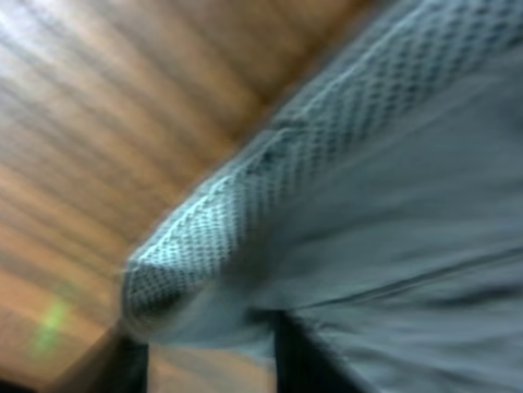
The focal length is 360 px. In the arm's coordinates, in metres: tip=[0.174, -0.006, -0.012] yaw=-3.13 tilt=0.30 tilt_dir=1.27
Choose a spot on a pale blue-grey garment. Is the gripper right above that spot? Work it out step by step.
Pale blue-grey garment: pixel (406, 257)
Spot straight below the gripper: (213, 315)
Gap right in the picture ≈ 0.040 m
Gap up in the picture ≈ 0.032 m
Picture right, in the arm's axes = (cos(yaw), sin(yaw)) = (cos(-3.13), sin(-3.13)) = (-1.000, -0.012)
Picture up, in the arm's axes = (-sin(yaw), cos(yaw)) = (0.012, -1.000)
Move = gap right × picture right + gap up × picture up = 0.040 × (-1.000, -0.012) + 0.032 × (0.012, -1.000) = (-0.040, -0.032) m
Goal = tip + move = (0.174, -0.006) + (-0.040, -0.032) = (0.134, -0.038) m
Length of the move = √((-0.040)² + (-0.032)²) = 0.051 m
Lined up (within 0.02 m)? 0.051 ≥ 0.02, so no
